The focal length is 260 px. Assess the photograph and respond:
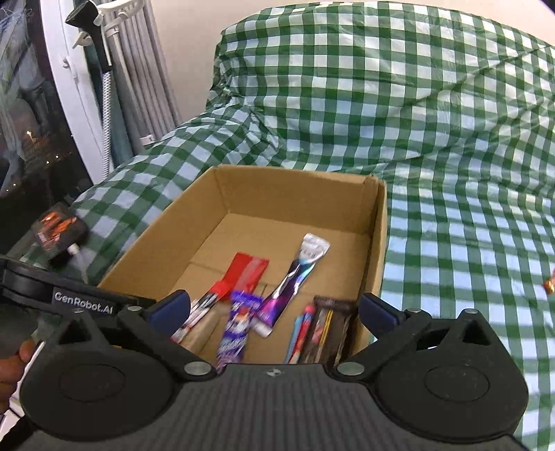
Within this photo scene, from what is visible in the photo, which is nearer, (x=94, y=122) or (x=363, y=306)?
(x=363, y=306)

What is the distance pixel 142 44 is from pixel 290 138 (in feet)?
2.271

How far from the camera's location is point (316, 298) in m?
0.291

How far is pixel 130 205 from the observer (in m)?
0.340

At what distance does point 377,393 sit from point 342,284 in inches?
11.55

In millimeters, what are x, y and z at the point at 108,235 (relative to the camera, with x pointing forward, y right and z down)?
(300, -224, 5)

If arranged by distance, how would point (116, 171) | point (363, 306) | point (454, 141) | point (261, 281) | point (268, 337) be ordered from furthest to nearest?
point (454, 141) > point (116, 171) > point (261, 281) > point (268, 337) > point (363, 306)

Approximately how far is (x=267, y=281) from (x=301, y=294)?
0.172 ft

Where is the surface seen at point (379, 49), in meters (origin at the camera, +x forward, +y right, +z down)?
(0.436, 0.234, -0.406)

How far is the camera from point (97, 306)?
0.433ft

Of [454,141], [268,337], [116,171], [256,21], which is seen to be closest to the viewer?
[268,337]

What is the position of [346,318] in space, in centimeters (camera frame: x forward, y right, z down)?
(26.5, 7.9, 9.4)

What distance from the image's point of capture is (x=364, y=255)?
0.361 meters

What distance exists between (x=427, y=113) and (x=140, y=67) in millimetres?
912

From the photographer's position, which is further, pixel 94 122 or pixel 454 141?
pixel 94 122

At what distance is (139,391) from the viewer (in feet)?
0.142

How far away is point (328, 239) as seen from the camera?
0.399 m

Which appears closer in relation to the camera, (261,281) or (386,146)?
(261,281)

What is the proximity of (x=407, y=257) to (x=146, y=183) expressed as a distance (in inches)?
17.05

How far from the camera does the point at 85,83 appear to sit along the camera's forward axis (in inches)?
26.36

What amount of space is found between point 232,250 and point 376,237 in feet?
0.715

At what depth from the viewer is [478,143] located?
16.50 inches

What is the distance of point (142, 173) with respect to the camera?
0.383 m
